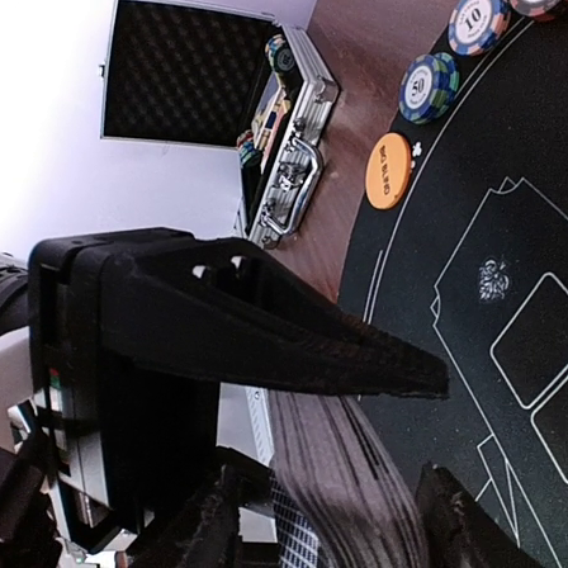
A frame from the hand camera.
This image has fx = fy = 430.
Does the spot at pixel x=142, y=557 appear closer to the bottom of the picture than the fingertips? Yes.
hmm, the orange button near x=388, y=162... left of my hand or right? Right.
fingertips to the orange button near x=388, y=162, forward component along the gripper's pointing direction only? 20.1 cm.
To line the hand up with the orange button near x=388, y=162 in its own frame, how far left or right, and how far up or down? 3.8 cm right; 3.8 cm up.
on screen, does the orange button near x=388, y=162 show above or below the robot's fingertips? Above.
